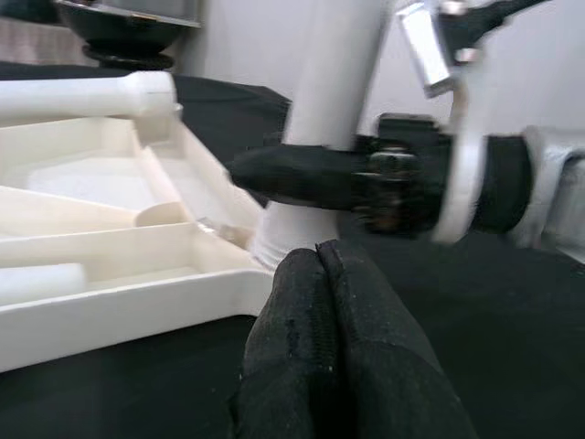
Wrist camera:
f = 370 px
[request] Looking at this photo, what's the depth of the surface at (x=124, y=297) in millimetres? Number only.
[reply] 149
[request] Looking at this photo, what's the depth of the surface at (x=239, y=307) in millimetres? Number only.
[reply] 187
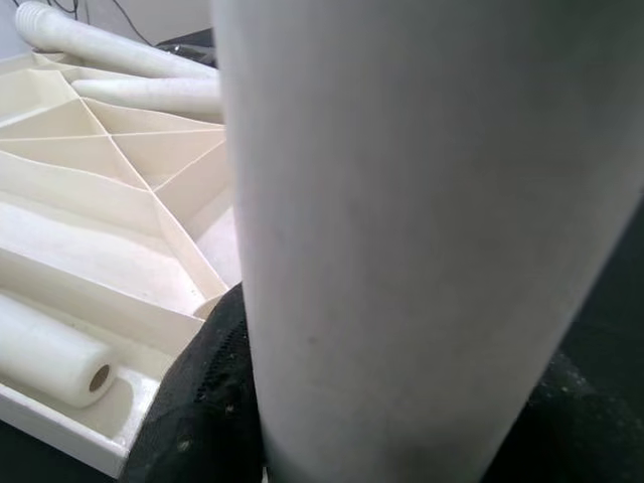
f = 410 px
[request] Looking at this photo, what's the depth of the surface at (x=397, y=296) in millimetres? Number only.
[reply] 51
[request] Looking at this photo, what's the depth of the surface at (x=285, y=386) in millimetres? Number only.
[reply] 54
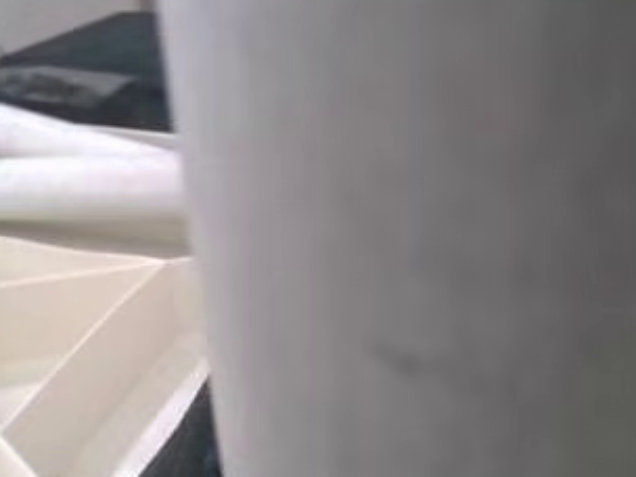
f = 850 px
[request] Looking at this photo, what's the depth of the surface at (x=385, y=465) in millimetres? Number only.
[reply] 53
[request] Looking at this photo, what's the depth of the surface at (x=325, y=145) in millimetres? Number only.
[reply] 47
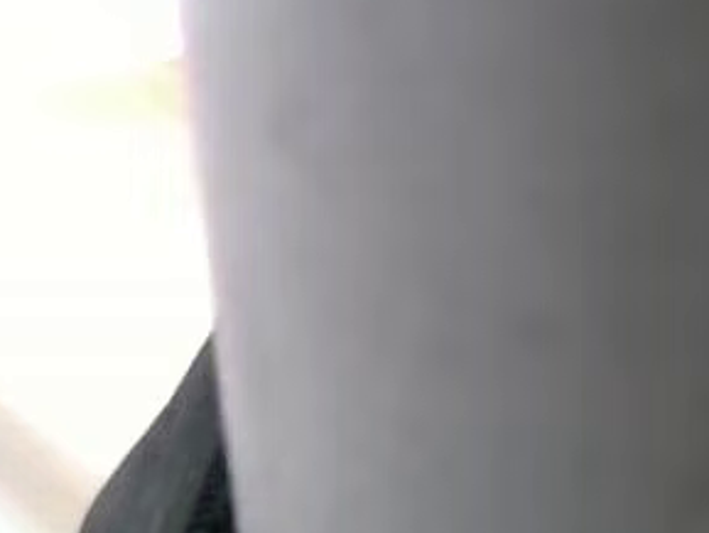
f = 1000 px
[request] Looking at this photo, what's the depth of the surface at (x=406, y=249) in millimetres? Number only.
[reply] 51
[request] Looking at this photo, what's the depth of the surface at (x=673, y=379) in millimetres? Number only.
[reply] 51
